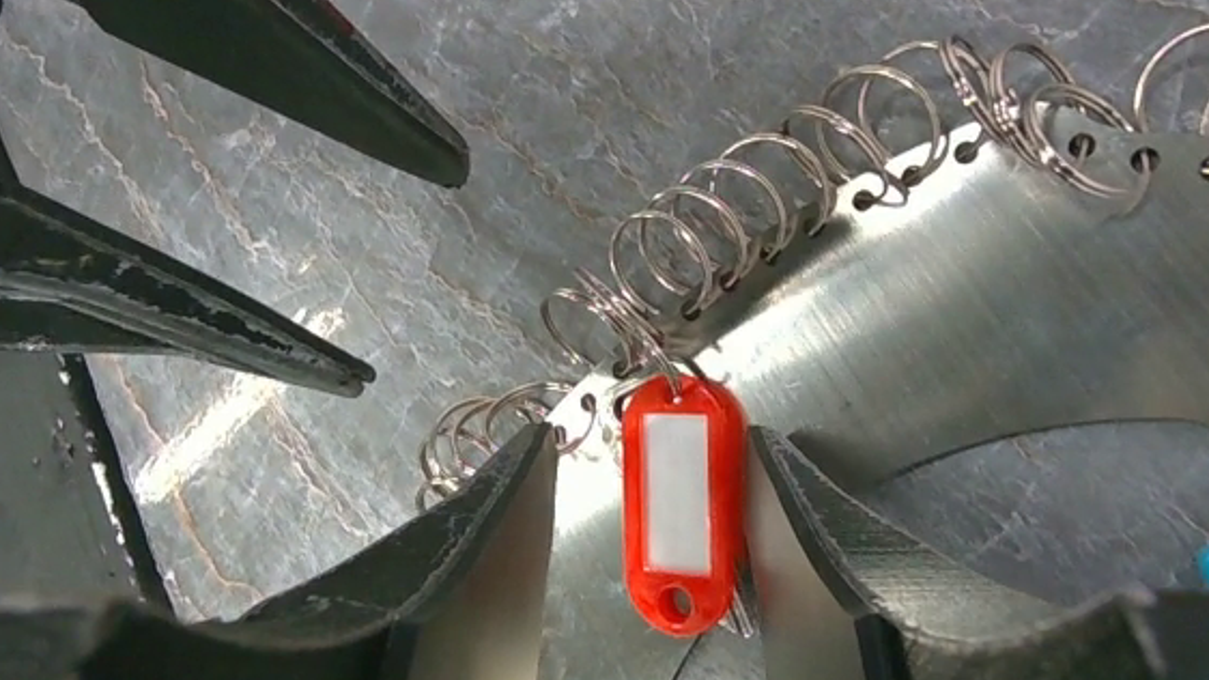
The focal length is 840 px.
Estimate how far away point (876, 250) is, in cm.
15.2
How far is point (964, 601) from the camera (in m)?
0.076
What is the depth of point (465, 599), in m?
0.080
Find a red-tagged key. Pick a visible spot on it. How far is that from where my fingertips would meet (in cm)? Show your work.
Where the fingertips would meet: at (650, 449), depth ~ 14.9 cm
Red-tagged key: at (680, 442), depth ~ 15.7 cm
Ahead = object depth - fingertip depth = 15.7 - 14.9 = 0.8 cm
Right of the fingertips ~ 0.6 cm
Down from the fingertips ~ 0.0 cm
Total distance = sqrt(ahead**2 + right**2 + down**2) = sqrt(0.8**2 + 0.6**2 + 0.0**2) = 1.0 cm
